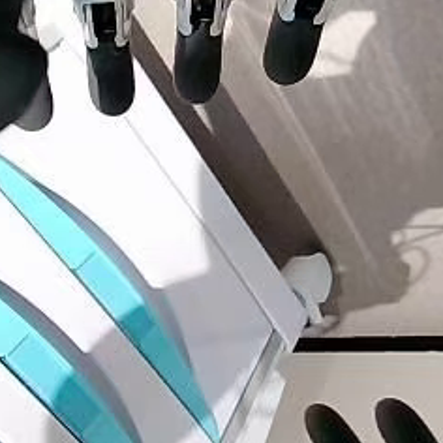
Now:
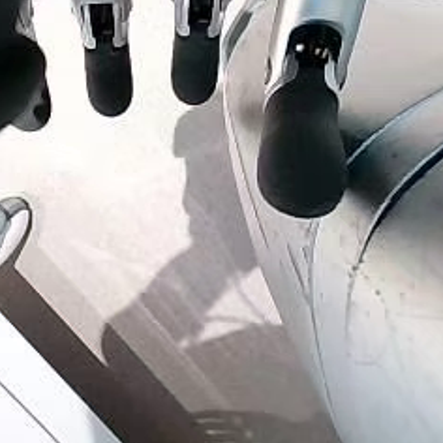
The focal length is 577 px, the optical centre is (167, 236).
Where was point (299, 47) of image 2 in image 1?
moved
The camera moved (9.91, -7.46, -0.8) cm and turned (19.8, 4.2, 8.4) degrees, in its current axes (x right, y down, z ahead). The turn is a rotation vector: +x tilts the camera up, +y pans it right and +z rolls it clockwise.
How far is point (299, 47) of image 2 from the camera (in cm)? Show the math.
In image 1: it moved, so can't triangulate
Estimated depth ≈ 12.0 cm
